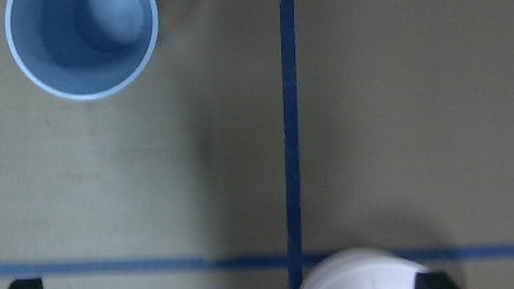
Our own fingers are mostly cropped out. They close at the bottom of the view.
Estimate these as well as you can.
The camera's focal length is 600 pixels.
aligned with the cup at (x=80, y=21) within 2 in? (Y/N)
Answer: N
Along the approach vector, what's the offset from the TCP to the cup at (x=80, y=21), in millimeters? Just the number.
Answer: 232
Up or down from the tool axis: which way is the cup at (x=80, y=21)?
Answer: up
